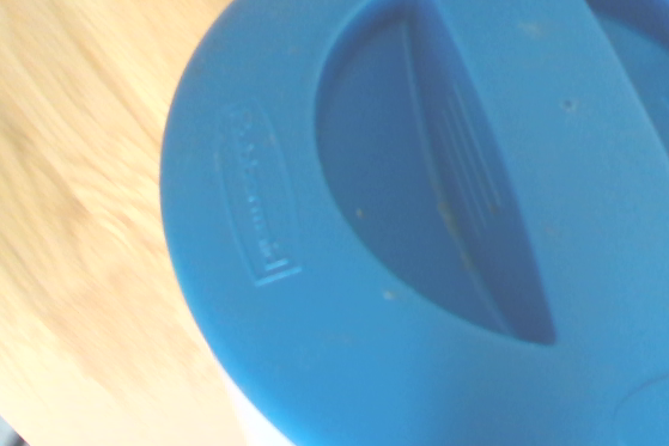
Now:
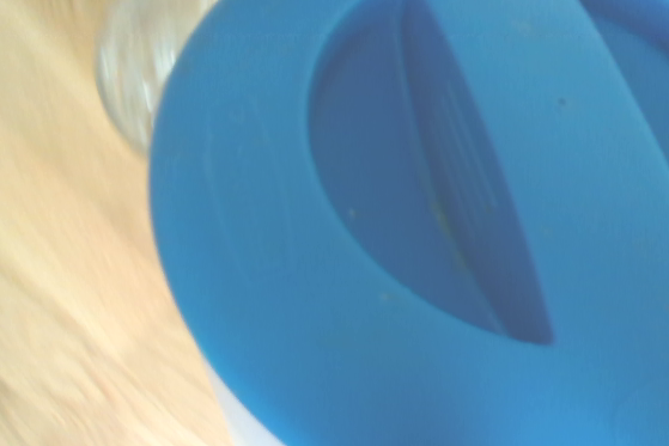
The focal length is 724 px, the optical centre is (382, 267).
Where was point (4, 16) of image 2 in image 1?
out of view
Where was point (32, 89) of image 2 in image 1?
out of view
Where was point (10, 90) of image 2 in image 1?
out of view
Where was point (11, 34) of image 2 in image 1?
out of view
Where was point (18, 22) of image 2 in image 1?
out of view
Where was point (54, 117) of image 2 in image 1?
out of view
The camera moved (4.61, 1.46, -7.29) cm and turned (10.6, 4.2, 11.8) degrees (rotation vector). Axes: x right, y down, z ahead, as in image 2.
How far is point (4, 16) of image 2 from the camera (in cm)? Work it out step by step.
Match in image 1: out of view, so can't triangulate
Depth ≈ 40.3 cm
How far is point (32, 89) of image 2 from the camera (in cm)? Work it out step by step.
Match in image 1: out of view, so can't triangulate
Depth ≈ 41.1 cm
